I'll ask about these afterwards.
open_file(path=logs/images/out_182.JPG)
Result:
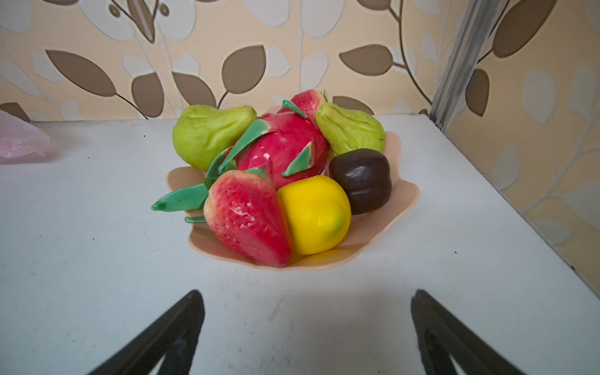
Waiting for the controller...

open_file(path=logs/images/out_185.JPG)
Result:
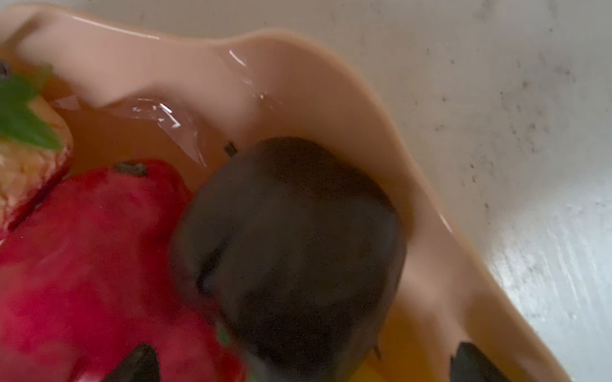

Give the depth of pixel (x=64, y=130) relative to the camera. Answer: About 11.4 centimeters
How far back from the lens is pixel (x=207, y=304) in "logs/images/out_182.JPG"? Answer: About 18.4 centimeters
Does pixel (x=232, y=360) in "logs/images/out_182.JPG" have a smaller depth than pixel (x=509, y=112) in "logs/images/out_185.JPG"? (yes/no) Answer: No
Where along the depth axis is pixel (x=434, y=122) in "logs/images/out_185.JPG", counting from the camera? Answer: About 14.2 centimeters
